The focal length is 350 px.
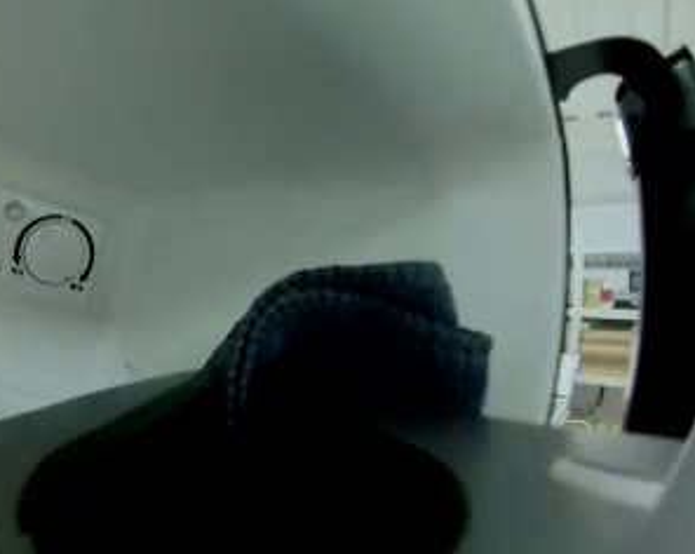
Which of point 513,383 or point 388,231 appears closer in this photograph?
point 513,383

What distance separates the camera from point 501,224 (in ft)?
0.310

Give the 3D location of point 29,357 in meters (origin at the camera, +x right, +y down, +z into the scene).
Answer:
(-0.163, 0.055, 0.143)

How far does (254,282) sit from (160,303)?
0.068 meters

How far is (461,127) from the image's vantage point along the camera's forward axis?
81mm

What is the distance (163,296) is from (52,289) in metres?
0.065

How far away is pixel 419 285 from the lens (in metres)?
0.104

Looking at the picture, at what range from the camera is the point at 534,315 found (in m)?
0.088

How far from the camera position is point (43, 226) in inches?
5.52

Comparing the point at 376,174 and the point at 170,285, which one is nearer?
the point at 376,174

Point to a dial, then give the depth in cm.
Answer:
(57, 254), 14.9 cm

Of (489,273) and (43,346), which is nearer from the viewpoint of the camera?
(489,273)

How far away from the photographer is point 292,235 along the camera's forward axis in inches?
5.07

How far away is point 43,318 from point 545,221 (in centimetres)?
22.0

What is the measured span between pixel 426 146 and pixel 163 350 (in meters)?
0.146

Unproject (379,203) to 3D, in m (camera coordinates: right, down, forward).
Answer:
(0.010, -0.022, 0.111)

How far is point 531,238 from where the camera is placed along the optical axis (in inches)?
3.57

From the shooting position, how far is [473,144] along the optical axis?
0.285ft

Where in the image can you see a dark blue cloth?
[362, 329]
